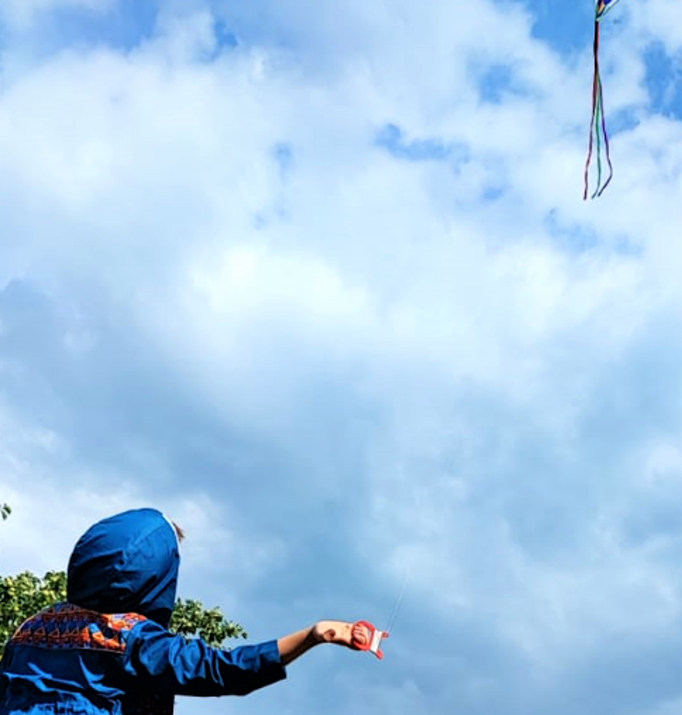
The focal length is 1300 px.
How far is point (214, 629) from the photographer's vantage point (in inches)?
887

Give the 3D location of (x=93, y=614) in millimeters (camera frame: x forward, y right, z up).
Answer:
(4128, -800, -829)

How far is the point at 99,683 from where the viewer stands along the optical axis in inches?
159

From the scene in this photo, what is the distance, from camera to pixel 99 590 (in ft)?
13.6

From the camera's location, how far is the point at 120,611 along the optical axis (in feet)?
13.6

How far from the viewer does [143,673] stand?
3.98m

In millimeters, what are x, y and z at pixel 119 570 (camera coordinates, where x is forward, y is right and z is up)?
(4150, -720, -690)

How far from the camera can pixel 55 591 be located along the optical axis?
66.9ft

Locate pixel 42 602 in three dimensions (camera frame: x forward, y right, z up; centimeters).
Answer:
(2011, -470, -386)

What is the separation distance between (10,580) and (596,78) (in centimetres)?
1362

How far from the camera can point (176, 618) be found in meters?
22.7

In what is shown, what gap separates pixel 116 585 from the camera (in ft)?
13.6

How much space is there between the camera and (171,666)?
155 inches
